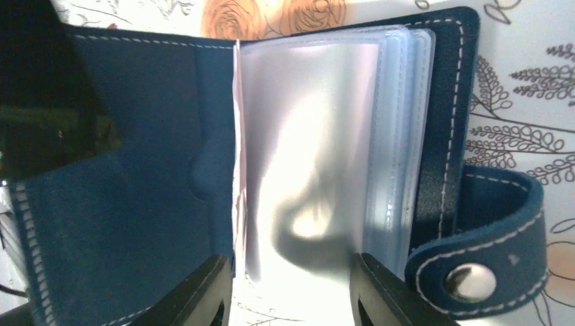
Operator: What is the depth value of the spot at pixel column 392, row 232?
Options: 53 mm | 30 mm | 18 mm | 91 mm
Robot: 91 mm
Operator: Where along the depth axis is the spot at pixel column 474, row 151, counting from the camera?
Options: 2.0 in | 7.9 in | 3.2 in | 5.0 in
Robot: 3.2 in
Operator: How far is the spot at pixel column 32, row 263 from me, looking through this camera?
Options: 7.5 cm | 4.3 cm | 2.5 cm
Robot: 7.5 cm
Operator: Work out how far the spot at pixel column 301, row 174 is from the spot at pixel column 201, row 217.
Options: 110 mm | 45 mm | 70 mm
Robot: 45 mm
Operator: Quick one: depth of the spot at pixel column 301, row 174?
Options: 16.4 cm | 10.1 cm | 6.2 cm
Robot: 10.1 cm
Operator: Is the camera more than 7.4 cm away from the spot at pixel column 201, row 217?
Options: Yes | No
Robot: Yes
